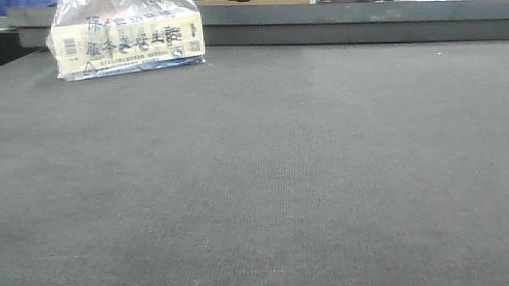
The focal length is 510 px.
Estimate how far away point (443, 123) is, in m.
0.59
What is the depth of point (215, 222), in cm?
38.4
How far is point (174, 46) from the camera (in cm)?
86.5
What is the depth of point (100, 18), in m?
0.78
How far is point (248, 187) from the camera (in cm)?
44.1
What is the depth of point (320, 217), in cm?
39.0
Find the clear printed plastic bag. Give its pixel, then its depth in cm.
(117, 18), 81.7 cm
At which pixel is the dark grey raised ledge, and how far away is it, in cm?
(417, 20), 100.9 cm
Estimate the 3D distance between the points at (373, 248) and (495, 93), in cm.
44.3
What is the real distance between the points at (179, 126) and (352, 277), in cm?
34.0
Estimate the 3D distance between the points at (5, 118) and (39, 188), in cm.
25.3
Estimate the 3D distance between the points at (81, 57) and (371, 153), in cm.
53.5
